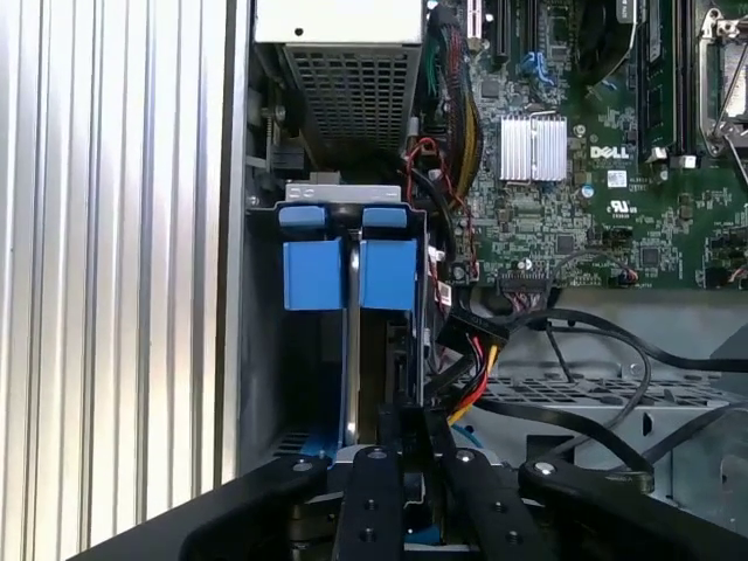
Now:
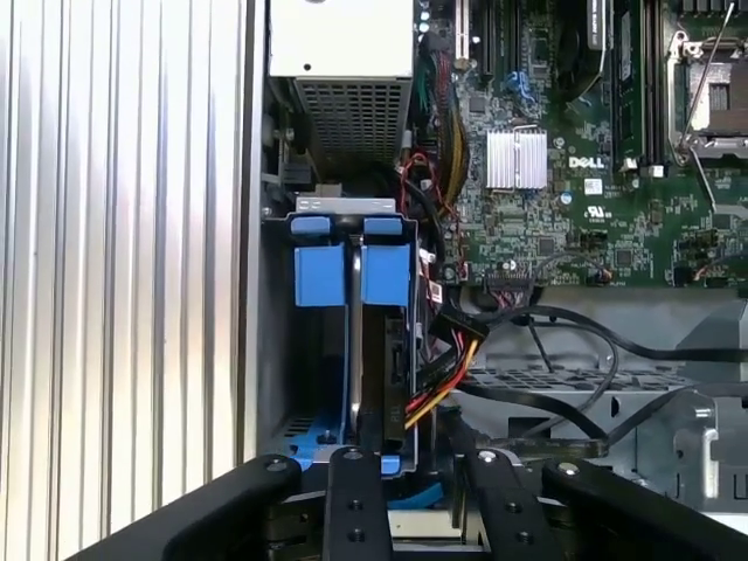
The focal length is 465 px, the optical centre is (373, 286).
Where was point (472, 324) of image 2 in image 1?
[490, 327]
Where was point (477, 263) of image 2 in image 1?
[489, 262]
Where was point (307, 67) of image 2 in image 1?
[299, 31]
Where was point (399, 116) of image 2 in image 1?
[405, 94]
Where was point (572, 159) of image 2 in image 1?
[593, 149]
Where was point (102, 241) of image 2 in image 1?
[83, 236]
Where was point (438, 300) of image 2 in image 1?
[448, 303]
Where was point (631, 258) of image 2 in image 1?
[658, 258]
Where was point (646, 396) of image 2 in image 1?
[684, 413]
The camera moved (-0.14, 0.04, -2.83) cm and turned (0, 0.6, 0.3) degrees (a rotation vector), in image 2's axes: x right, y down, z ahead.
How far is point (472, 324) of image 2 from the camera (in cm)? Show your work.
In image 1: (490, 327)
Lens distortion: small
With the camera's turn undone = (490, 327) rotated by (0, -0.6, -0.3) degrees = (485, 326)
Parallax in x = 485 − 472 = 13 px
Pixels from centre = 485 − 373 = 112 px
Depth = (focal length × move right − pixels from centre × move ahead) / parallax = (465 × (-0.14) − 112 × (-2.83)) / 13 = (-65.1 − (-316.96)) / 13 = 251.86 / 13 = 19.4 cm
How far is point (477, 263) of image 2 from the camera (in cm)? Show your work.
In image 1: (489, 262)
Lens distortion: small
With the camera's turn undone = (489, 262) rotated by (0, -0.6, -0.3) degrees = (484, 261)
Parallax in x = 484 − 477 = 7 px, too small to triangulate
Estimated depth ≈ 34.0 cm
